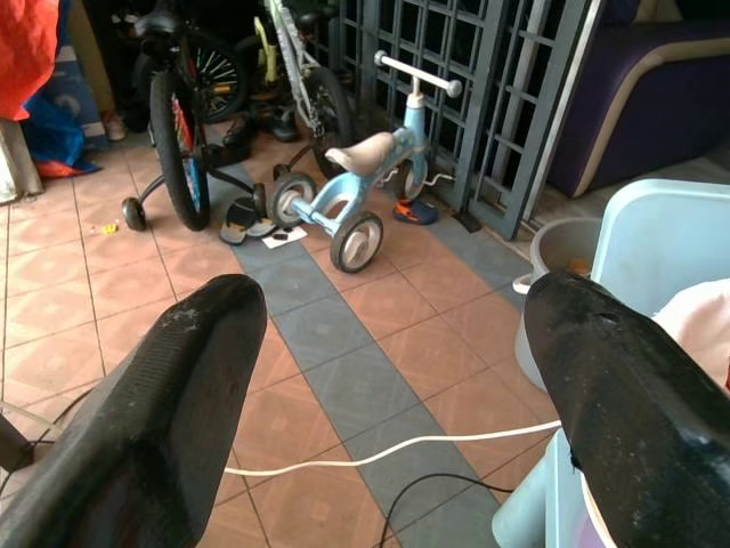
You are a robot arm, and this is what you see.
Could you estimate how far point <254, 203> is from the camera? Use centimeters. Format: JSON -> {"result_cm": 141.3}
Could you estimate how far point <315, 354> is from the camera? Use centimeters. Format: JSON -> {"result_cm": 108.2}
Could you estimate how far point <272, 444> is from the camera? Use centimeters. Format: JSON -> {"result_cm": 92.0}
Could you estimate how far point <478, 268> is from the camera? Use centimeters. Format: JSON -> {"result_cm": 132.1}
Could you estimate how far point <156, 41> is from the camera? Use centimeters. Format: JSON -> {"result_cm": 127.2}
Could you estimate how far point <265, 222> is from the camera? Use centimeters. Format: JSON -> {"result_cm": 141.2}
